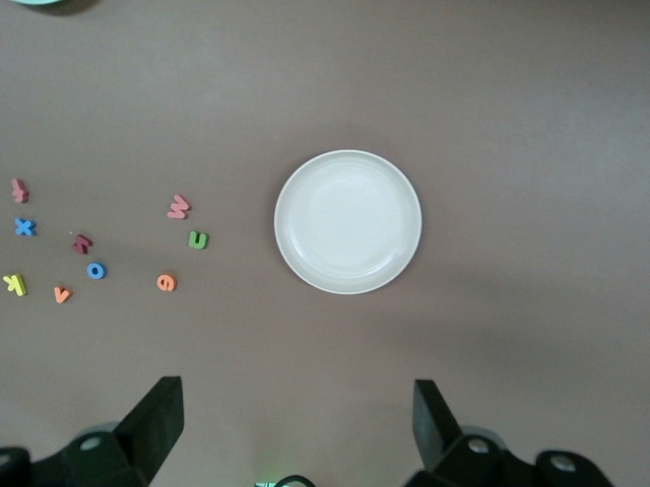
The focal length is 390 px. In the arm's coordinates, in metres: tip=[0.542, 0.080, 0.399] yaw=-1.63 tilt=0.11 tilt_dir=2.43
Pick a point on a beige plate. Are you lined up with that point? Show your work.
Beige plate: at (347, 221)
Spot straight below the gripper: (335, 230)
Offset right in the picture ≈ 0.017 m
Offset up in the picture ≈ 0.013 m
Picture right, in the arm's axes = (cos(yaw), sin(yaw)) = (cos(-1.63), sin(-1.63)) = (-0.059, -0.998)
Picture up, in the arm's axes = (-sin(yaw), cos(yaw)) = (0.998, -0.059)
Move = offset right × picture right + offset up × picture up = 0.017 × (-0.059, -0.998) + 0.013 × (0.998, -0.059) = (0.012, -0.018) m
Goal = tip + move = (0.542, 0.080) + (0.012, -0.018) = (0.554, 0.062) m
Length of the move = √(0.012² + (-0.018)²) = 0.022 m
Lined up (within 0.02 m)? 0.022 ≥ 0.02, so no
